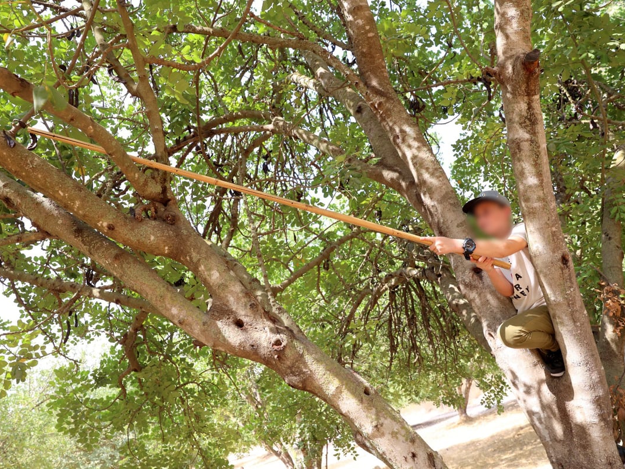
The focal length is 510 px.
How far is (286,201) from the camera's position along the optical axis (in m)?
2.36

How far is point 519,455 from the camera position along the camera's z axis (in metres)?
13.3

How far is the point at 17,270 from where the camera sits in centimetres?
421

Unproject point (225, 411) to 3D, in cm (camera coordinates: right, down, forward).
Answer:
(-246, 503, 1445)

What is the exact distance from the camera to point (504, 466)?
42.3 ft

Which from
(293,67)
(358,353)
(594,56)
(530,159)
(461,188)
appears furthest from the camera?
(358,353)

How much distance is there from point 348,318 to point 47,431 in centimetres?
1478

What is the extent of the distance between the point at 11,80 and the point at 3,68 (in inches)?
3.3

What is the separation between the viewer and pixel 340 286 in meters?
7.12

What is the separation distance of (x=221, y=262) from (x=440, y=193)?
1.27 metres

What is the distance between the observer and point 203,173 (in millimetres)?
6075

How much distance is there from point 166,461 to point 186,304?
13.2 ft

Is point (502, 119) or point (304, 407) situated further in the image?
point (304, 407)

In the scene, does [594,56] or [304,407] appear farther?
[304,407]

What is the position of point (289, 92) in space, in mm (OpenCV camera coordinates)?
(-248, -1543, 5517)

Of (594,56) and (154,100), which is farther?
(594,56)

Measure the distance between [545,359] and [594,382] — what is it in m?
0.36

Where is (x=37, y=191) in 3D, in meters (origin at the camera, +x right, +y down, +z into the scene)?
(-1.24, -0.20, 2.32)

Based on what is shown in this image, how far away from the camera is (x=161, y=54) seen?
2388 mm

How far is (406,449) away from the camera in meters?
2.02

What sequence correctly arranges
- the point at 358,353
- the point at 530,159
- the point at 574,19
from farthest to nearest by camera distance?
the point at 358,353
the point at 574,19
the point at 530,159

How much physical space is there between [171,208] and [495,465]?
13.7m

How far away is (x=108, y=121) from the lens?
6143 mm
